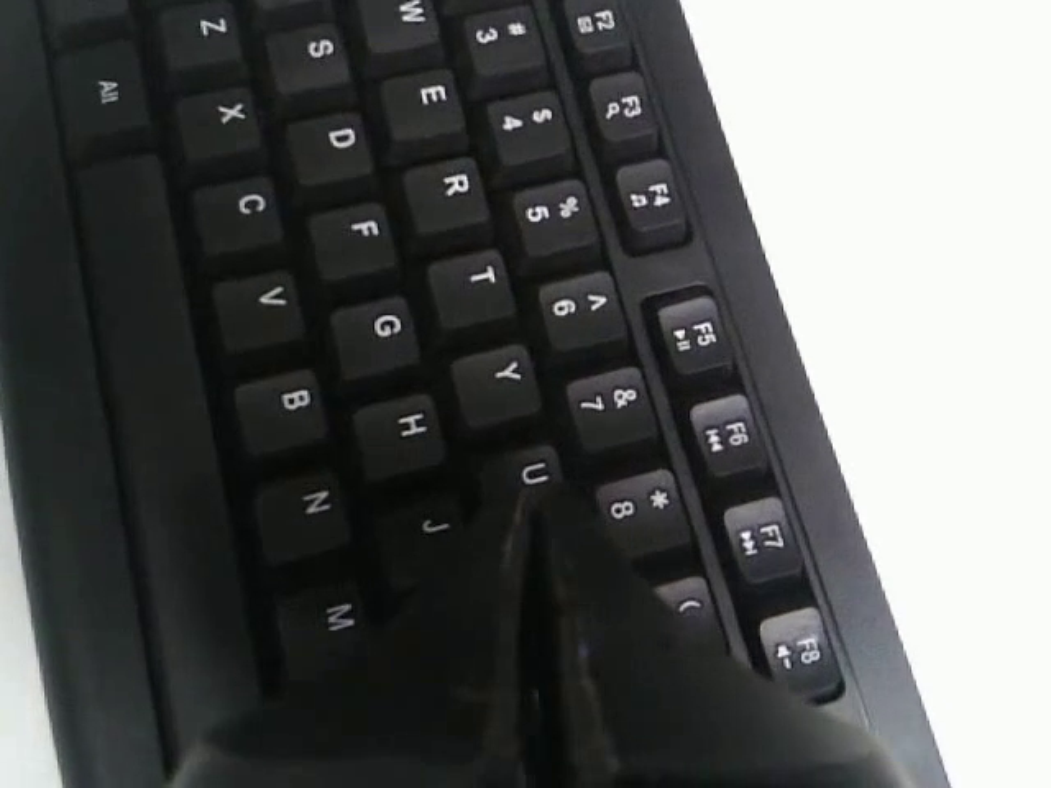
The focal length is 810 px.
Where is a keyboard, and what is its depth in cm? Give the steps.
Location: (417, 261)
Edges: (37, 393), (808, 391)
Size in the image = sqrt((808 - 37)^2 + (393 - 391)^2) = 771 px
Physical size ≈ 14.3 cm
Distance from the camera = focal length * physical size / size in the image = 810 * 14.3 / 771 = 15.0 cm
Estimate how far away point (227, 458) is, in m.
0.14
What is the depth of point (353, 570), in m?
0.14
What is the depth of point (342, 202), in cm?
15.7
